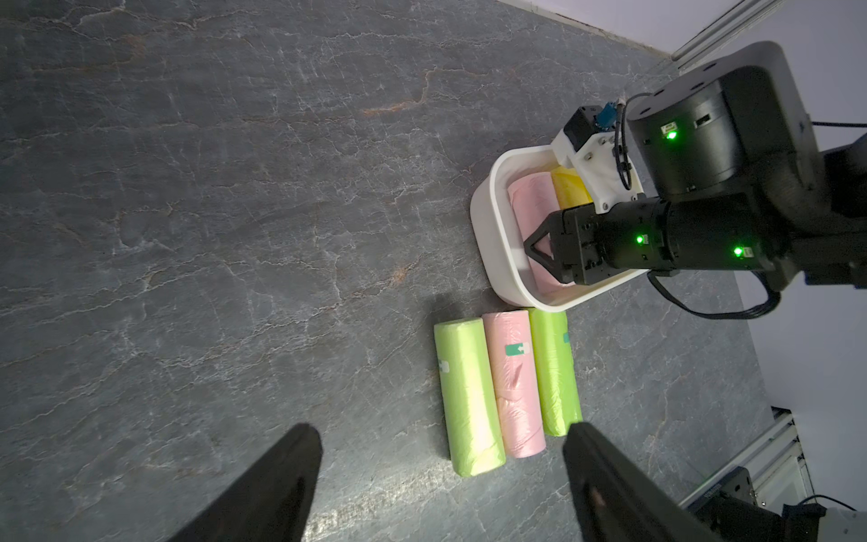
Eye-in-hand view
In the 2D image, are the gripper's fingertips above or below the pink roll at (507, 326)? Below
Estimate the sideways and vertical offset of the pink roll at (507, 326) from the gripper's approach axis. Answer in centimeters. Right by 7.1 centimeters, then down by 9.8 centimeters
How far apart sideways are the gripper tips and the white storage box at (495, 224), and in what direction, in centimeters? Right by 5.9 centimeters
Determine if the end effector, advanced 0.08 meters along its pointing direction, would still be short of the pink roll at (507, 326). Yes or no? Yes
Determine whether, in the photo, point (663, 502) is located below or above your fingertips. Below
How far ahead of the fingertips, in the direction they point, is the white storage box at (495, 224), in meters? Approximately 0.227 meters
